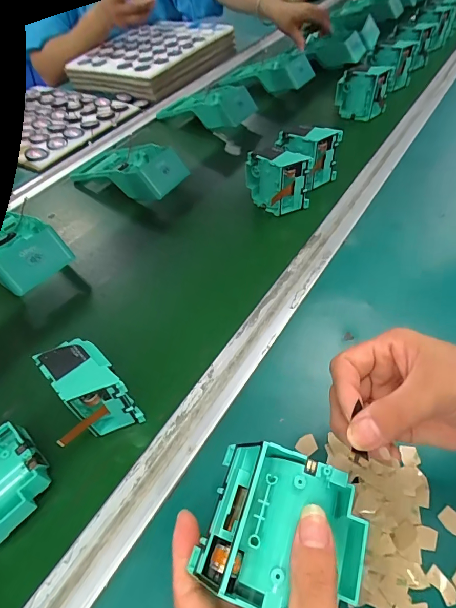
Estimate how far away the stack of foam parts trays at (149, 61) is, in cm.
82.3
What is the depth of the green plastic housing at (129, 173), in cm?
55.5
